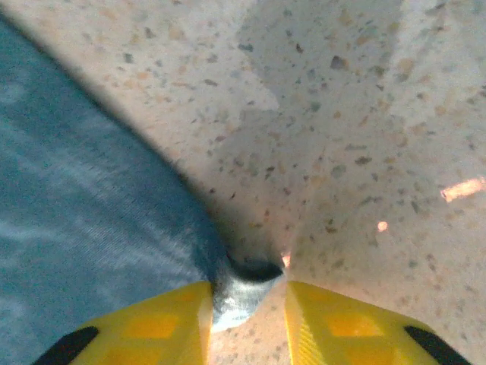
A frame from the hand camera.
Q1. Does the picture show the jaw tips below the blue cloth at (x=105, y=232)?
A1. Yes.

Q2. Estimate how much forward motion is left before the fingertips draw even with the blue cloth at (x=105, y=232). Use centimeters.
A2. Close to 1.6 centimeters.

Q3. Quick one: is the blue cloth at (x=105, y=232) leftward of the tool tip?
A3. yes

